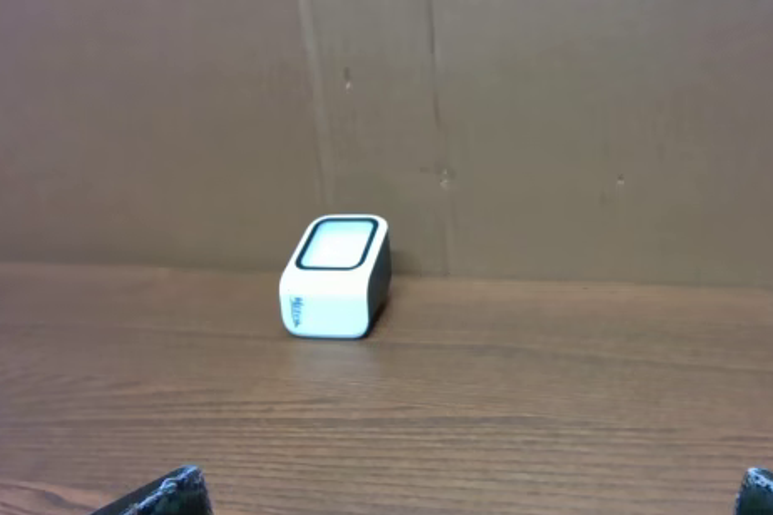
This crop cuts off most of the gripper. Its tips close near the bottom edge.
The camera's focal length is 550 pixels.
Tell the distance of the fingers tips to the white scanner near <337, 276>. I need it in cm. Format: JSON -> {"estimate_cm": 44.3}
